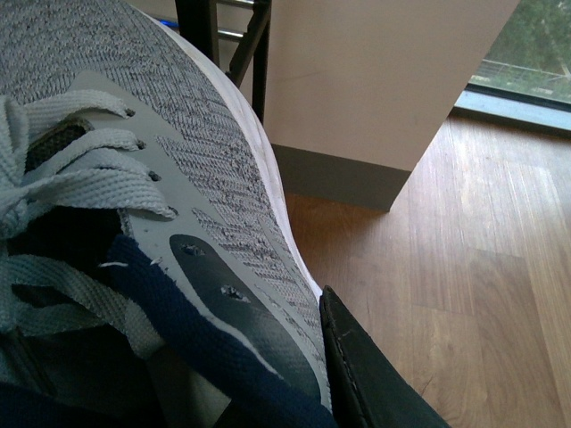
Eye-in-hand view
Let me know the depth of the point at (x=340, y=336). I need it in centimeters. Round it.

Maybe 8cm.

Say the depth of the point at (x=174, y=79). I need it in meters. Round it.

Its depth is about 0.12m.

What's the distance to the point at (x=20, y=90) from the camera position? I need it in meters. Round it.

Estimated at 0.10m.

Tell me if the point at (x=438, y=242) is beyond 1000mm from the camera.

No.

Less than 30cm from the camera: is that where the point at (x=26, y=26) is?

Yes.

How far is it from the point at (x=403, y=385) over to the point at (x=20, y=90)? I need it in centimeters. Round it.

Estimated: 13cm.

